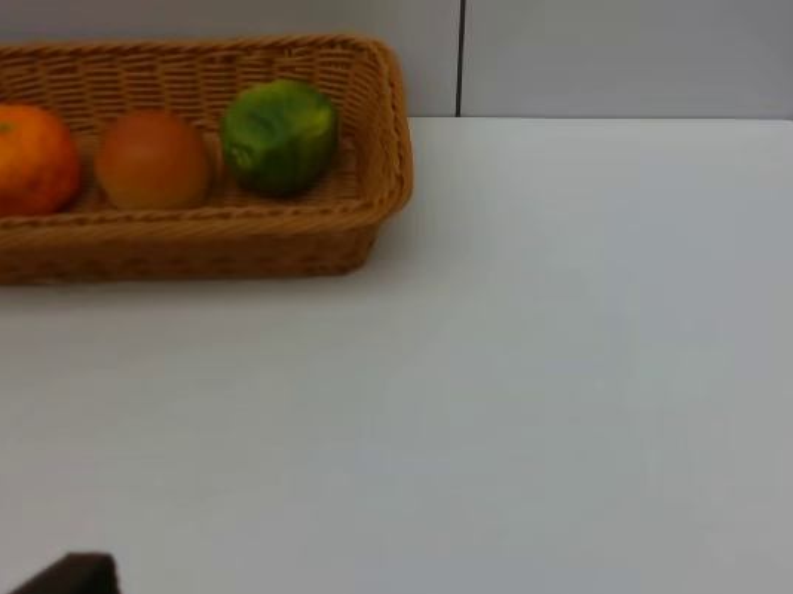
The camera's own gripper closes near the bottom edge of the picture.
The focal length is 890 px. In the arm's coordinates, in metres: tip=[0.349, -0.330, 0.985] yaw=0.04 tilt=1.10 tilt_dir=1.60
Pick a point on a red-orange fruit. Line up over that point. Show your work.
Red-orange fruit: at (155, 161)
Going straight down, the gripper lands: below the picture
Gap right in the picture ≈ -0.164 m
Gap up in the picture ≈ 0.362 m
Picture right, in the arm's axes = (cos(yaw), sin(yaw)) = (cos(0.04), sin(0.04)) = (0.999, 0.040)
Picture up, in the arm's axes = (-sin(yaw), cos(yaw)) = (-0.040, 0.999)
Move = gap right × picture right + gap up × picture up = -0.164 × (0.999, 0.040) + 0.362 × (-0.040, 0.999) = (-0.178, 0.355) m
Target = tip + move = (0.349, -0.330) + (-0.178, 0.355) = (0.171, 0.025) m
Length of the move = √((-0.178)² + 0.355²) = 0.397 m
Lined up before the move (within 0.02 m)? 0.397 ≥ 0.02, so no
